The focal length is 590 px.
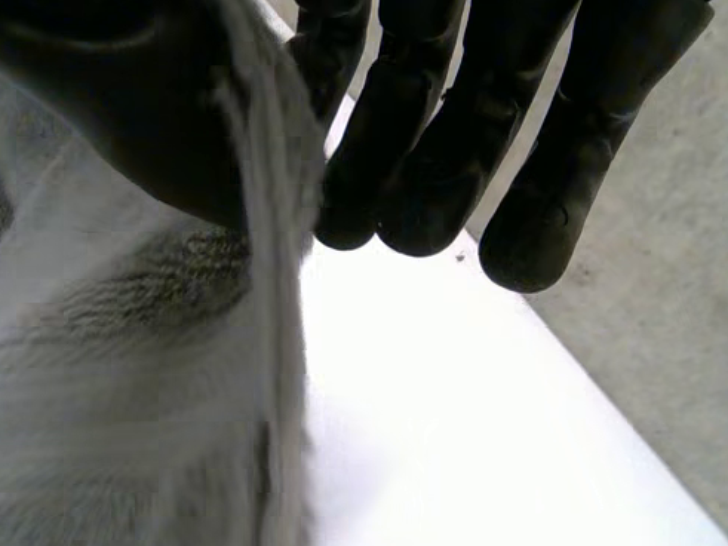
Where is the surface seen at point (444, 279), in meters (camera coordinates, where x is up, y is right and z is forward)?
(-0.008, 0.088, 0.655)

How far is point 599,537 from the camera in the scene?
0.515 metres

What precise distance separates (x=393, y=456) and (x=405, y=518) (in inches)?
1.98

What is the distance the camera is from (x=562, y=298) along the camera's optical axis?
0.702 meters

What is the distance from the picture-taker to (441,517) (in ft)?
1.504

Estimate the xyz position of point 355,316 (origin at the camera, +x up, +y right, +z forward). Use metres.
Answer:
(-0.041, -0.009, 0.542)

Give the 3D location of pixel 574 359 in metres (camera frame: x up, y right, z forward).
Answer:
(-0.104, 0.250, 0.700)

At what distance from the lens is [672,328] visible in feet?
2.086

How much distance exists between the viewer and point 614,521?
542mm

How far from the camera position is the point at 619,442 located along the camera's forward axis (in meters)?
0.636

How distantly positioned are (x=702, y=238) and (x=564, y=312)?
0.165 m

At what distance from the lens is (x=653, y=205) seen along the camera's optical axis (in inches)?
24.86

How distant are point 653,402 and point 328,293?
39.6 centimetres

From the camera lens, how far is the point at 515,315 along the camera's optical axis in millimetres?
689

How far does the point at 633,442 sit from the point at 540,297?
0.633 feet

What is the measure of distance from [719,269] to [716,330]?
0.063 m

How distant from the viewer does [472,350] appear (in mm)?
603

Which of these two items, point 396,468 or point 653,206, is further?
point 653,206

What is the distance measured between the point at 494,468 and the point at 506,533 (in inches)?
2.32
